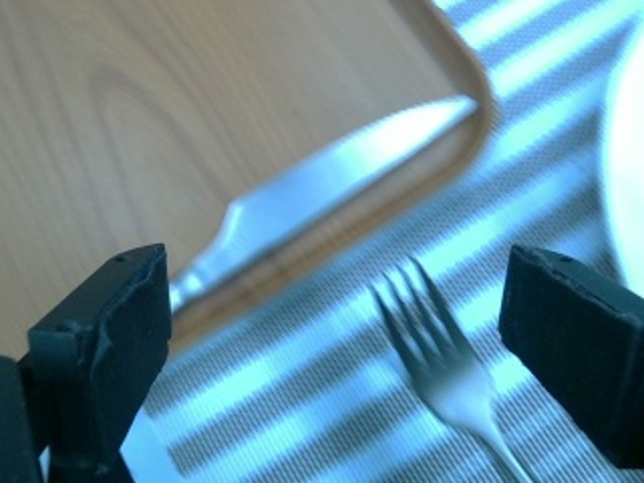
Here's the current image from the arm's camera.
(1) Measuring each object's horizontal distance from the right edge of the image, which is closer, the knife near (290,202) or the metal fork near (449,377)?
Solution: the metal fork
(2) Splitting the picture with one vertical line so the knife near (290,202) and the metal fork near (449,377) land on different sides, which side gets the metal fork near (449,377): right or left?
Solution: right
